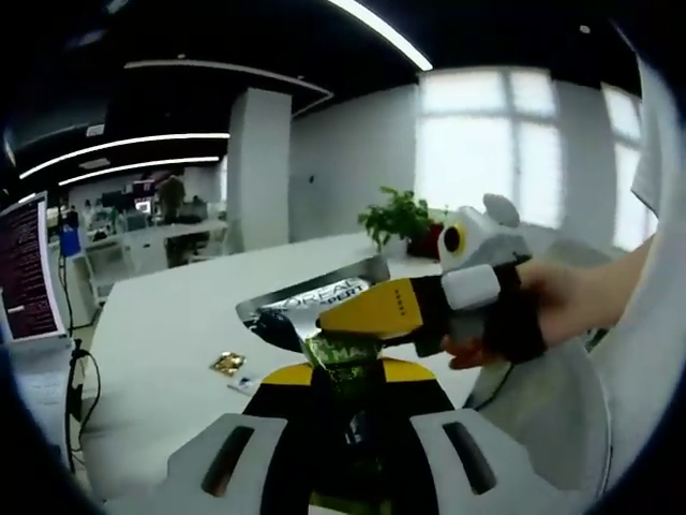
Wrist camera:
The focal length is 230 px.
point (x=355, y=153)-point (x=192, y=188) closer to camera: point (x=355, y=153)
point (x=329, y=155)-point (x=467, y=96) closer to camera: point (x=467, y=96)
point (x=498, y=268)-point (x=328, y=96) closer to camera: point (x=498, y=268)
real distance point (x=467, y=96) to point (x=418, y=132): 0.79 m
